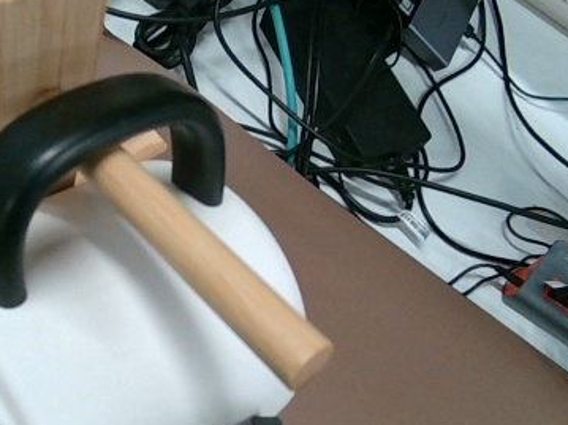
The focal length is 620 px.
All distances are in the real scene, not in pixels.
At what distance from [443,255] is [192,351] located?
1.527 feet

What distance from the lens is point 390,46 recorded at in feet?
2.045

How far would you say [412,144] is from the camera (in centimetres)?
57.3

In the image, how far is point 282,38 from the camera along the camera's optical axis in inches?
21.05

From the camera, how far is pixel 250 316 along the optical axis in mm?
99

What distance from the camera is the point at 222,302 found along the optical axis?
102 millimetres

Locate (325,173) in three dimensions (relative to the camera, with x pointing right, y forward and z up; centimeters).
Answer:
(3.4, 54.6, 3.4)

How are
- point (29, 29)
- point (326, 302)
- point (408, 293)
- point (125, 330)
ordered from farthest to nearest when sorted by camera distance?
point (408, 293)
point (326, 302)
point (125, 330)
point (29, 29)

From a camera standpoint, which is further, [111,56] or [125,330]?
[111,56]

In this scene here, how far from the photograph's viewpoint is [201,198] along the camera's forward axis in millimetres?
145

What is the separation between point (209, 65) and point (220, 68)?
0.034ft

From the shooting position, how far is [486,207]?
0.616 m

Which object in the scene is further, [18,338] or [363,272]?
[363,272]

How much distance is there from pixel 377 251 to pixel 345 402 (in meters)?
0.131

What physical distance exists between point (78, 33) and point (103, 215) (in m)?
0.042

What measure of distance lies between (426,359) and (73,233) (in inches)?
16.50

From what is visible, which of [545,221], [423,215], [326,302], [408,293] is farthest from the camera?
[545,221]

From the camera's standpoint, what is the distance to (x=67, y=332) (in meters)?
0.118

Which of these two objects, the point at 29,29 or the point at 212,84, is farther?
the point at 212,84

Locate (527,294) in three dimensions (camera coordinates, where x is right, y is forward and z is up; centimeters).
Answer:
(20.9, 56.0, -7.2)

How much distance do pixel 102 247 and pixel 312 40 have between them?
43.7 cm

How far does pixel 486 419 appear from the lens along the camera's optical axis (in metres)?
0.499

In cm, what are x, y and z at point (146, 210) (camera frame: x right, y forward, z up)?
(-2.4, 10.6, 0.0)
